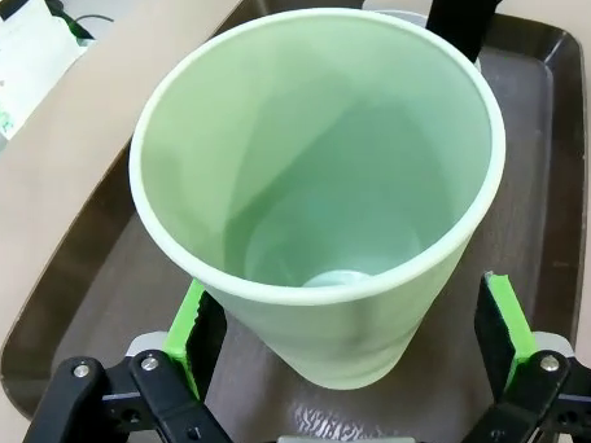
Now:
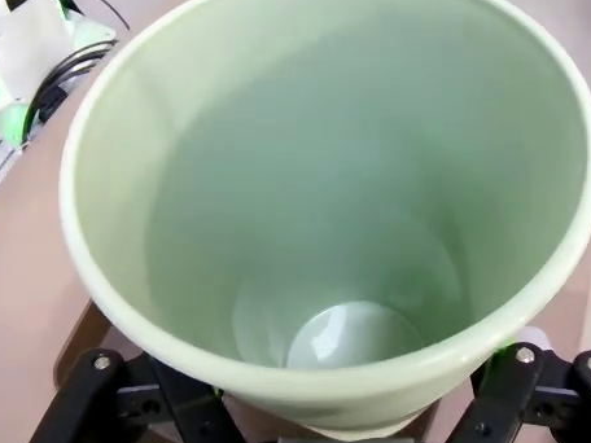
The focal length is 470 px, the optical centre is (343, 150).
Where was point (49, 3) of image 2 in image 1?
[54, 22]
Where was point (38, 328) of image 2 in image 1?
[3, 320]
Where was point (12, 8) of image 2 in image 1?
[5, 17]
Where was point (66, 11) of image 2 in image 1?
[80, 40]
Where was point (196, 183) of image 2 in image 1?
out of view
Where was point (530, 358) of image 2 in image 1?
on the gripper
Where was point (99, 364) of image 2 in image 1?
on the gripper
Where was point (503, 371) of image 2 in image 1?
on the gripper
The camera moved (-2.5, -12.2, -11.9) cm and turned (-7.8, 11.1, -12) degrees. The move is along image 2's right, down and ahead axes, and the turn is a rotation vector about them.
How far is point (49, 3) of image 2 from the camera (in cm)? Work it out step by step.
In image 1: (54, 22)
Lens distortion: too large to triangulate
Estimated depth ~ 51.4 cm
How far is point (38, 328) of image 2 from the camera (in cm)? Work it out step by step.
In image 1: (3, 320)
Lens distortion: too large to triangulate
Estimated depth ~ 31.9 cm
